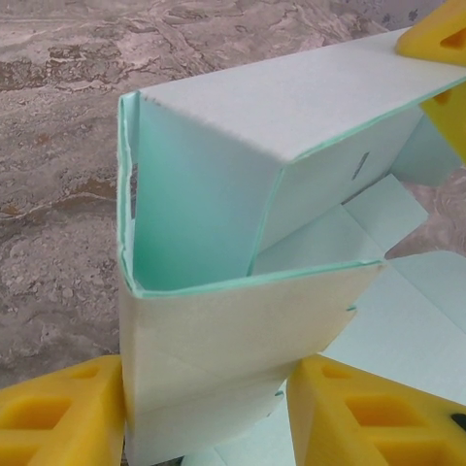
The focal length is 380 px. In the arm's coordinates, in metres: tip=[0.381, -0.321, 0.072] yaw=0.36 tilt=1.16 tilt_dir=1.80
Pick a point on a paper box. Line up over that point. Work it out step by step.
Paper box: at (207, 194)
Spot straight below the gripper: (207, 376)
Error right in the image ≈ -0.012 m
Error up in the image ≈ 0.021 m
Image right, in the arm's axes = (cos(yaw), sin(yaw)) = (cos(0.36), sin(0.36)) = (0.936, 0.352)
Image up, in the arm's axes = (-sin(yaw), cos(yaw)) = (-0.352, 0.936)
Move = error right · image right + error up · image up = -0.012 · (0.936, 0.352) + 0.021 · (-0.352, 0.936) = (-0.019, 0.015) m
Goal = tip + move = (0.381, -0.321) + (-0.019, 0.015) = (0.362, -0.306) m
Distance to move = √((-0.019)² + 0.015²) = 0.024 m
Already lined up (within 0.02 m)? 0.024 ≥ 0.02, so no
